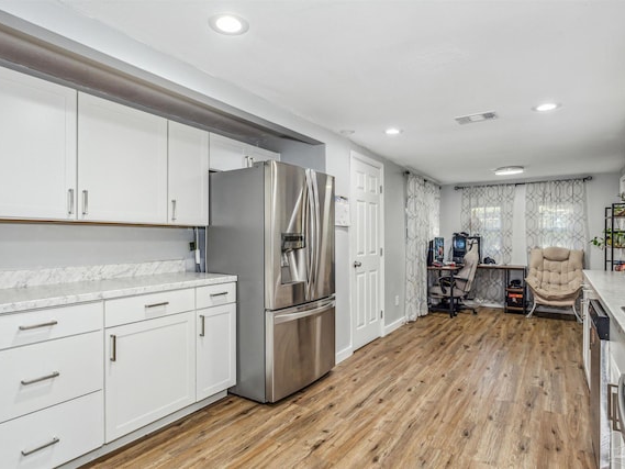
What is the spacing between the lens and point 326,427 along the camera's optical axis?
243 centimetres

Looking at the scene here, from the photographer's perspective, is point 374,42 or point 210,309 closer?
point 374,42

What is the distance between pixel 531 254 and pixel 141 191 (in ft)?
19.2

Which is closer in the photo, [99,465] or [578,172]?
[99,465]

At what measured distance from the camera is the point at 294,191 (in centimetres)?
285

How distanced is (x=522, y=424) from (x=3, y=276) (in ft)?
10.6

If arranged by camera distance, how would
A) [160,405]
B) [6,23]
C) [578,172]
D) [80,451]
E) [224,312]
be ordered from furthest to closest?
1. [578,172]
2. [224,312]
3. [160,405]
4. [80,451]
5. [6,23]

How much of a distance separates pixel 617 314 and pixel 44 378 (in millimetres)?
2609

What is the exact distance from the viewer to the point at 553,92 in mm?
2654

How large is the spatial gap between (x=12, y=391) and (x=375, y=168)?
381 cm

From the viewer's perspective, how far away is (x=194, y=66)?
2.29 m

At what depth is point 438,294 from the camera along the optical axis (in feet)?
19.8

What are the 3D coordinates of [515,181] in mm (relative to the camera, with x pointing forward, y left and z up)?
(6531, -3462, 899)

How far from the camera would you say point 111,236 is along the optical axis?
2.59 m

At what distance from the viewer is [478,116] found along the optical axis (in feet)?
10.5

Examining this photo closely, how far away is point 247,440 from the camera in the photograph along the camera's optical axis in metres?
2.26

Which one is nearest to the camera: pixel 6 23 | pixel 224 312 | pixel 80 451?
pixel 6 23

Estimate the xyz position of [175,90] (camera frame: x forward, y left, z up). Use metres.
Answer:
(2.27, 0.82, 0.86)

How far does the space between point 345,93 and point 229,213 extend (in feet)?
3.97

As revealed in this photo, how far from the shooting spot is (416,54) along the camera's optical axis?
212 cm

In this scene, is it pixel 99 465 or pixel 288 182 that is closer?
pixel 99 465

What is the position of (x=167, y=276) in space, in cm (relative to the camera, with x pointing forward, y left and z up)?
(278, 106, -30)

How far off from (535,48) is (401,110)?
3.64 ft
